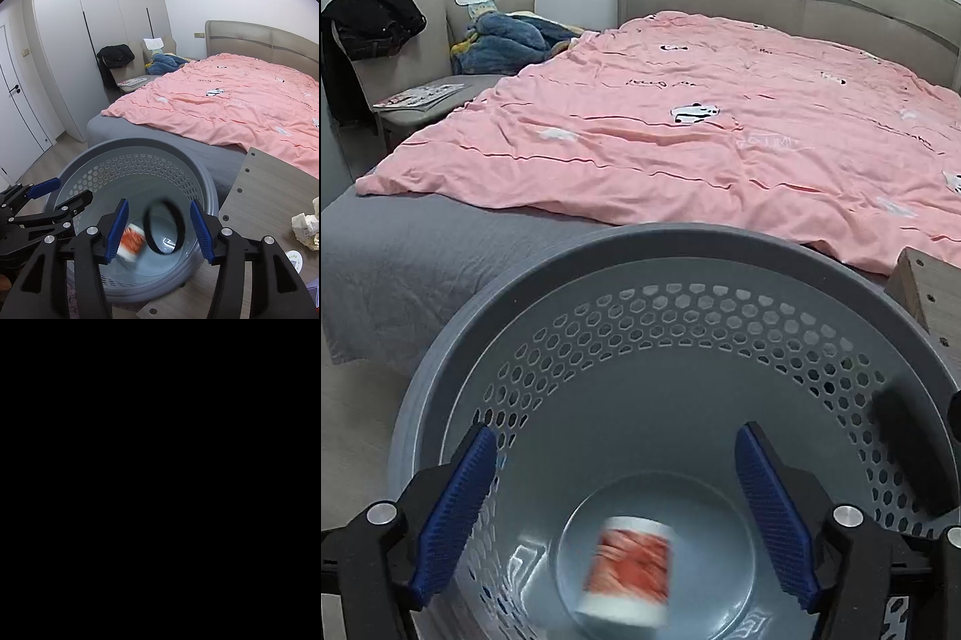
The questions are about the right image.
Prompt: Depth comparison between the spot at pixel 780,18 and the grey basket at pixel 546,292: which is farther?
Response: The spot at pixel 780,18.

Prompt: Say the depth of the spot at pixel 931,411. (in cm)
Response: 18.0 centimeters.

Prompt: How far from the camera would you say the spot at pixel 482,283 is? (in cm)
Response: 47.6 centimeters.

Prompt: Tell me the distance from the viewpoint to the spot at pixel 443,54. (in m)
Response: 1.185 meters.

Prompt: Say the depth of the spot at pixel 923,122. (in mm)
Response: 968 millimeters.

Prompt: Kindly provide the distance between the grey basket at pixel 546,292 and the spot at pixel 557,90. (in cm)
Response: 79.1 centimeters.

